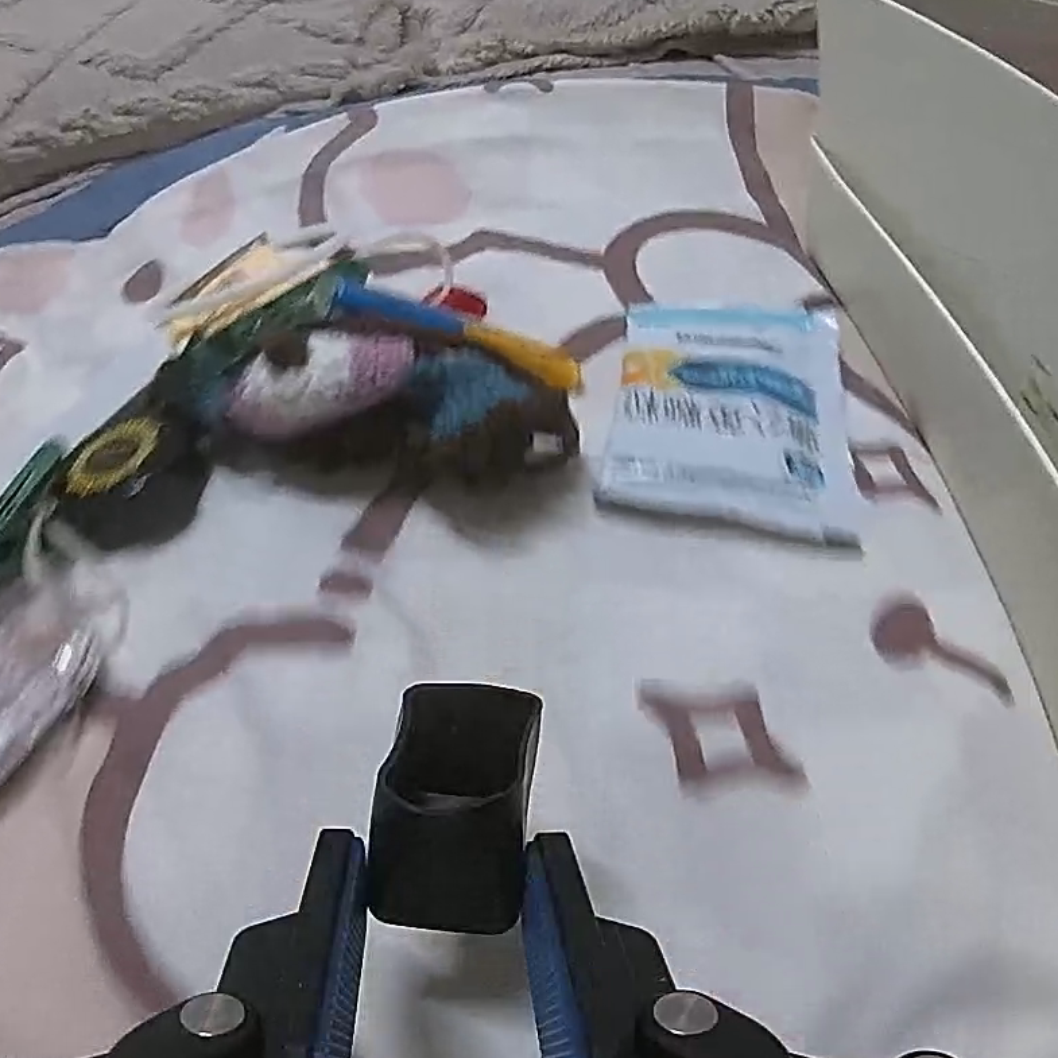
> Suppose someone stood far beyond both objects, looking straight back toward the camera. Which would be nearer to them, the crocheted toy or the small black open-topped cap at (457, 794)? Return JSON.
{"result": "the crocheted toy"}
> Plotting raw top-origin pixel (x, y) centers on a standard y-up chart, which point sits nearer the chart's bottom, the small black open-topped cap at (457, 794) or the crocheted toy? Return JSON.
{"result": "the crocheted toy"}
> Sorting objects by depth in ascending order, with depth measured from the camera, which comes first, the small black open-topped cap at (457, 794) or the crocheted toy? Return JSON.
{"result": "the small black open-topped cap"}
> If the image is read out row by row starting from the top, is the small black open-topped cap at (457, 794) reached after the crocheted toy? Return JSON.
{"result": "yes"}
